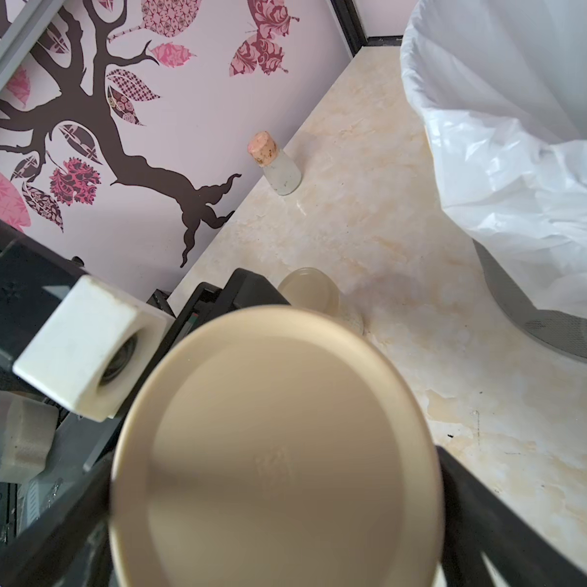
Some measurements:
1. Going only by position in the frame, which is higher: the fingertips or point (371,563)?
the fingertips
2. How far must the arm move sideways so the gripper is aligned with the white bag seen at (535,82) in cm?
20.0 cm right
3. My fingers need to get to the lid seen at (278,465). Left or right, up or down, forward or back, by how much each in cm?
0.0 cm right, 1.3 cm up and 0.9 cm back
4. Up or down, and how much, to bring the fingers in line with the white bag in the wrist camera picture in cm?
10.4 cm up
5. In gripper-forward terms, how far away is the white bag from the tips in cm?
~23.1 cm
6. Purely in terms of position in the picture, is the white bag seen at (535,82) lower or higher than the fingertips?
higher
